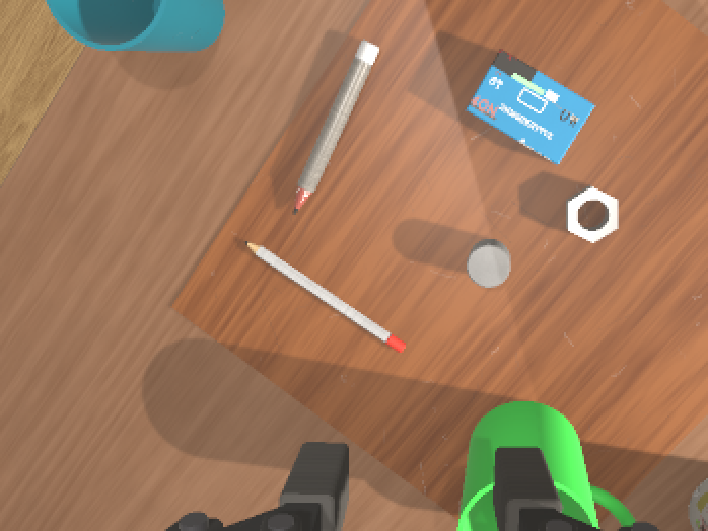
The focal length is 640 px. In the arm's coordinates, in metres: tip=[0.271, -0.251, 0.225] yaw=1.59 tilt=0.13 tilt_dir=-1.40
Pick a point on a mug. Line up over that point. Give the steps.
Mug: at (564, 469)
Spot straight below the gripper: (481, 255)
Gap right in the image ≈ 0.059 m
Gap up in the image ≈ -0.118 m
Image right, in the arm's axes = (cos(yaw), sin(yaw)) = (cos(1.59), sin(1.59)) = (-0.019, 1.000)
Image up, in the arm's axes = (-sin(yaw), cos(yaw)) = (-1.000, -0.019)
Move = gap right * image right + gap up * image up = 0.059 * (-0.019, 1.000) + (-0.118) * (-1.000, -0.019) = (0.117, 0.061) m
Target = tip + move = (0.271, -0.251) + (0.117, 0.061) = (0.388, -0.190) m
Distance to move = sqrt(0.117^2 + 0.061^2) = 0.132 m
Lined up before the move (within 0.02 m)? 0.132 >= 0.02, so no
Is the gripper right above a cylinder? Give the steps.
Cylinder: at (489, 264)
Spot straight below the gripper: (481, 255)
Gap right in the image ≈ 0.006 m
Gap up in the image ≈ -0.006 m
Image right, in the arm's axes = (cos(yaw), sin(yaw)) = (cos(1.59), sin(1.59)) = (-0.019, 1.000)
Image up, in the arm's axes = (-sin(yaw), cos(yaw)) = (-1.000, -0.019)
Move = gap right * image right + gap up * image up = 0.006 * (-0.019, 1.000) + (-0.006) * (-1.000, -0.019) = (0.006, 0.006) m
Target = tip + move = (0.271, -0.251) + (0.006, 0.006) = (0.277, -0.245) m
Distance to move = sqrt(0.006^2 + 0.006^2) = 0.008 m
Lined up (within 0.02 m)? 0.008 < 0.02, so yes
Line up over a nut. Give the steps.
Nut: at (607, 221)
Spot straight below the gripper: (481, 255)
Gap right in the image ≈ 0.081 m
Gap up in the image ≈ 0.024 m
Image right, in the arm's axes = (cos(yaw), sin(yaw)) = (cos(1.59), sin(1.59)) = (-0.019, 1.000)
Image up, in the arm's axes = (-sin(yaw), cos(yaw)) = (-1.000, -0.019)
Move = gap right * image right + gap up * image up = 0.081 * (-0.019, 1.000) + 0.024 * (-1.000, -0.019) = (-0.026, 0.081) m
Target = tip + move = (0.271, -0.251) + (-0.026, 0.081) = (0.245, -0.170) m
Distance to move = sqrt((-0.026)^2 + 0.081^2) = 0.085 m
Lined up before the move (within 0.02 m)? 0.085 >= 0.02, so no
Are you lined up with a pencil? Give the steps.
Pencil: at (327, 296)
Spot straight below the gripper: (481, 255)
Gap right in the image ≈ -0.111 m
Gap up in the image ≈ -0.040 m
Image right, in the arm's axes = (cos(yaw), sin(yaw)) = (cos(1.59), sin(1.59)) = (-0.019, 1.000)
Image up, in the arm's axes = (-sin(yaw), cos(yaw)) = (-1.000, -0.019)
Move = gap right * image right + gap up * image up = -0.111 * (-0.019, 1.000) + (-0.040) * (-1.000, -0.019) = (0.042, -0.110) m
Target = tip + move = (0.271, -0.251) + (0.042, -0.110) = (0.313, -0.361) m
Distance to move = sqrt(0.042^2 + (-0.110)^2) = 0.118 m
Lined up (within 0.02 m)? 0.118 >= 0.02, so no
